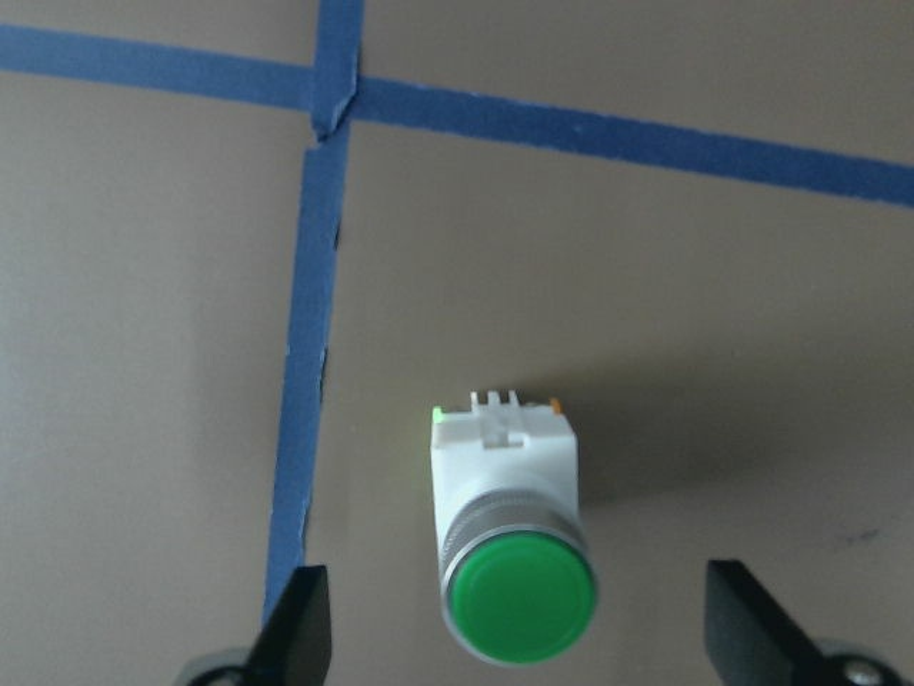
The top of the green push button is 2.4 inches above the table.
